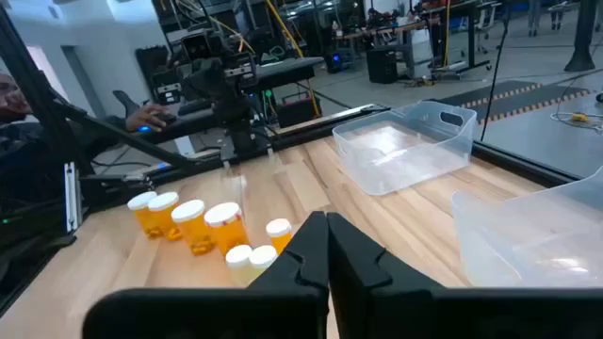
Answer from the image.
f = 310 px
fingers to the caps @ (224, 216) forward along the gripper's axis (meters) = 0.233
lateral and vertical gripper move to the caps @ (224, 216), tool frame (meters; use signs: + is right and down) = (-0.103, 0.126)
